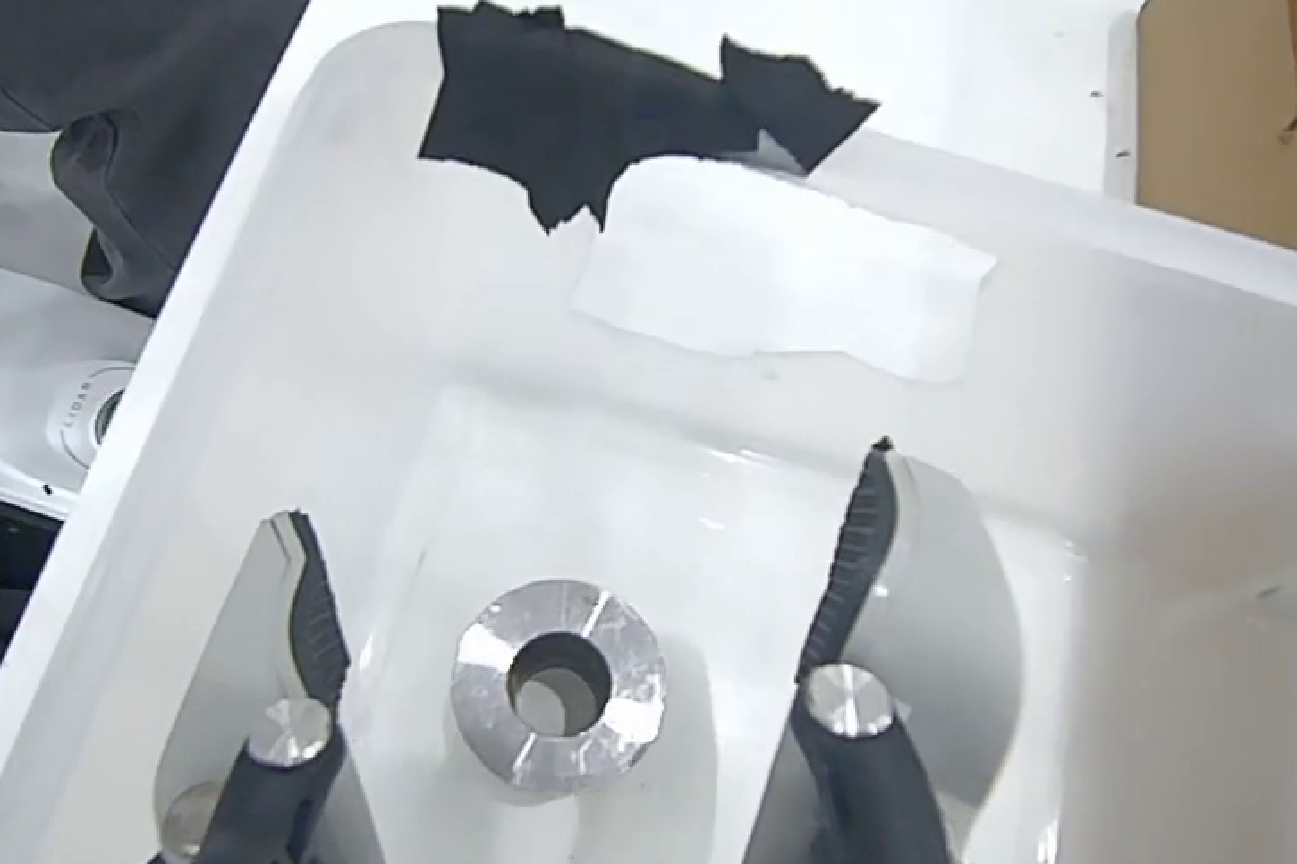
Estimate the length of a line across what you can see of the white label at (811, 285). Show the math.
Actual size ~ 7.2 cm
Opposite edges: (605, 228), (972, 330)
Apparent size = sqrt((972 - 605)**2 + (330 - 228)**2) = 381 px
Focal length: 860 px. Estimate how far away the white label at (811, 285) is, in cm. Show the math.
Distance = focal length * actual size / apparent size = 860 * 7.2 / 381 = 16.3 cm
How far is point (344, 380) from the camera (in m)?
0.19
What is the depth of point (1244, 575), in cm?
16.6
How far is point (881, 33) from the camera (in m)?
0.27
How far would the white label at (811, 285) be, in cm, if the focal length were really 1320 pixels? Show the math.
Distance = focal length * actual size / apparent size = 1320 * 7.2 / 381 = 24.9 cm
